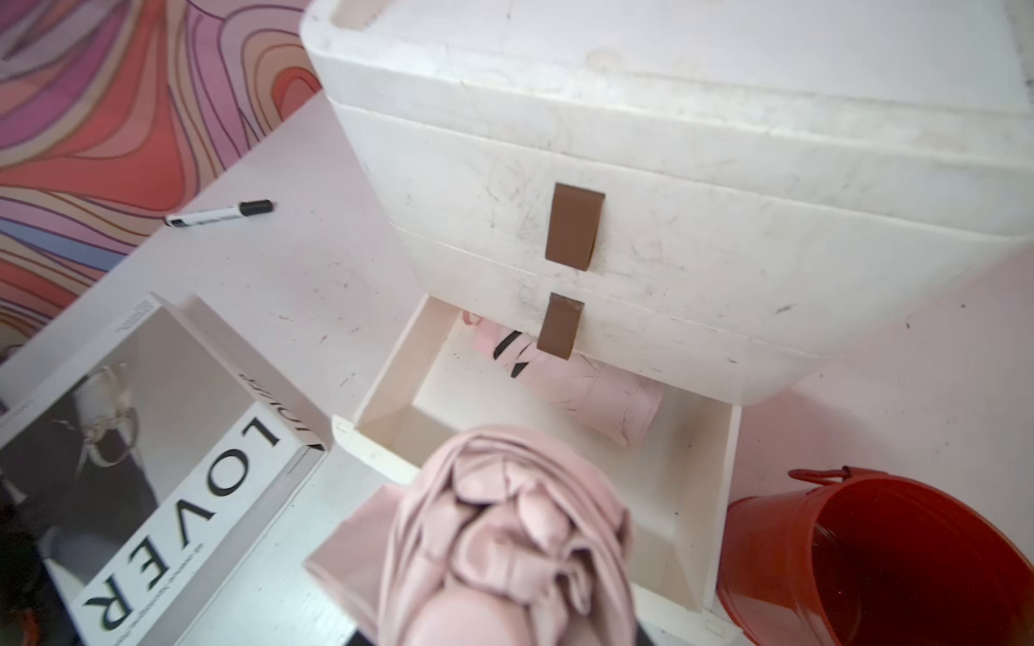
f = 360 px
Prompt: Which has the larger distance to the camera, the red bucket seen at (859,561) or the marker pen seen at (245,209)?
Response: The marker pen is the farther one.

Prompt: Please compute the straight-line distance between the red bucket seen at (859,561) and the brown drawer handle seen at (576,209). In mm, please.
Response: The distance is about 295 millimetres.

Prompt: To grasp the brown drawer handle seen at (576,209), what opening width is needed in mm?
Response: Probably around 20 millimetres.

Prompt: Tell me how long the brown drawer handle seen at (576,209) is, end to end. In mm, please.
Response: Probably 34 millimetres.

